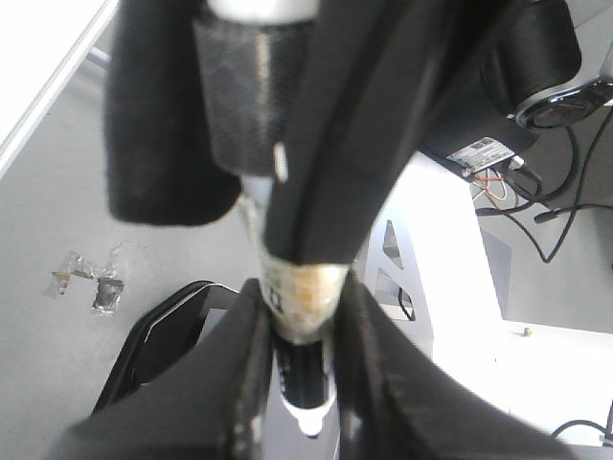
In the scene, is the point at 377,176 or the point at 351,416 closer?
the point at 377,176

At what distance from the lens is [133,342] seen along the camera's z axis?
91.9 centimetres

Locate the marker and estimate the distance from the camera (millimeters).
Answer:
(302, 296), 93 millimeters

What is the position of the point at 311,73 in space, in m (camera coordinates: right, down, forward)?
(0.001, -0.017, 0.059)

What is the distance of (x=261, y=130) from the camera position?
0.231 ft

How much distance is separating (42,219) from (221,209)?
39.70 inches

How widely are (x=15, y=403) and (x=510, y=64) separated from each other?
0.942 meters

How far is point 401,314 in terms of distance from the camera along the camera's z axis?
0.575 metres

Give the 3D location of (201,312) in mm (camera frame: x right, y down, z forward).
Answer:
(-214, 210, 951)

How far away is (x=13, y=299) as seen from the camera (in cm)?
88.8

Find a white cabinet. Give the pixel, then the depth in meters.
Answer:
(451,287), 0.524 meters

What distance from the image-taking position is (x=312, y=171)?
0.064 metres

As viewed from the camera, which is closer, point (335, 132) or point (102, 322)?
point (335, 132)

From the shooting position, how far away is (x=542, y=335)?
58.7cm

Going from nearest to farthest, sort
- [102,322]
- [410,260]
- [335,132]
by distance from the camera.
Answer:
1. [335,132]
2. [410,260]
3. [102,322]

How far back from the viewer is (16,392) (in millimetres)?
845

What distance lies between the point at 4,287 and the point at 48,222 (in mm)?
148

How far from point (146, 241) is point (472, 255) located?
771 mm

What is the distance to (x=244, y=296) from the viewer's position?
4.45 inches
